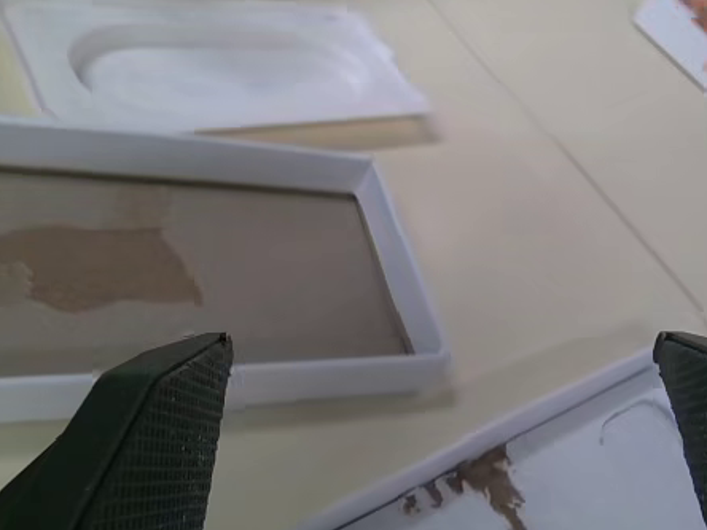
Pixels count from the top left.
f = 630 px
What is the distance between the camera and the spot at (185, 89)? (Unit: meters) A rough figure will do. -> 0.28 meters
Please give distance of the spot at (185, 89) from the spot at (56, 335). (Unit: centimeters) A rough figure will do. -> 14 centimeters
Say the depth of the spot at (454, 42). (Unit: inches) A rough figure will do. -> 16 inches
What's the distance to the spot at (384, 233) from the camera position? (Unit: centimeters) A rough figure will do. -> 25 centimeters
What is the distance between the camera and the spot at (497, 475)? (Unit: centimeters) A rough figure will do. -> 21 centimeters
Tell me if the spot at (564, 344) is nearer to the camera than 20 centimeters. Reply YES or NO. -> NO
